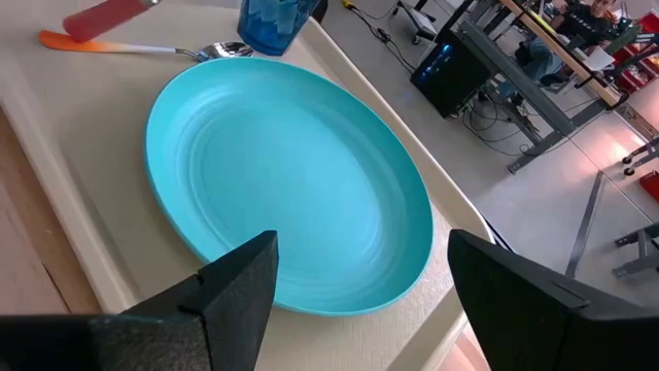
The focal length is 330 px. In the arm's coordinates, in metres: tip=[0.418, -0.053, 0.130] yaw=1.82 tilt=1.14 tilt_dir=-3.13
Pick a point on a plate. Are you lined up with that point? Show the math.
Plate: at (289, 175)
Where the gripper would land if it went straight down: (251, 346)
Error right in the picture ≈ 0.009 m
Error up in the picture ≈ 0.141 m
Picture right, in the arm's axes = (cos(yaw), sin(yaw)) = (cos(1.82), sin(1.82)) = (-0.247, 0.969)
Picture up, in the arm's axes = (-sin(yaw), cos(yaw)) = (-0.969, -0.247)
Move = error right × picture right + error up × picture up = 0.009 × (-0.247, 0.969) + 0.141 × (-0.969, -0.247) = (-0.139, -0.026) m
Target = tip + move = (0.418, -0.053) + (-0.139, -0.026) = (0.279, -0.079) m
Distance to move = √((-0.139)² + (-0.026)²) = 0.141 m
Lined up (within 0.02 m)? 0.141 ≥ 0.02, so no
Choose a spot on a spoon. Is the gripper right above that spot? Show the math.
Spoon: at (145, 47)
Where the gripper would land if it went straight down: (251, 346)
Error right in the picture ≈ -0.141 m
Error up in the picture ≈ 0.229 m
Picture right, in the arm's axes = (cos(yaw), sin(yaw)) = (cos(1.82), sin(1.82)) = (-0.247, 0.969)
Picture up, in the arm's axes = (-sin(yaw), cos(yaw)) = (-0.969, -0.247)
Move = error right × picture right + error up × picture up = -0.141 × (-0.247, 0.969) + 0.229 × (-0.969, -0.247) = (-0.187, -0.193) m
Target = tip + move = (0.418, -0.053) + (-0.187, -0.193) = (0.231, -0.246) m
Distance to move = √((-0.187)² + (-0.193)²) = 0.269 m
Lined up (within 0.02 m)? 0.269 ≥ 0.02, so no
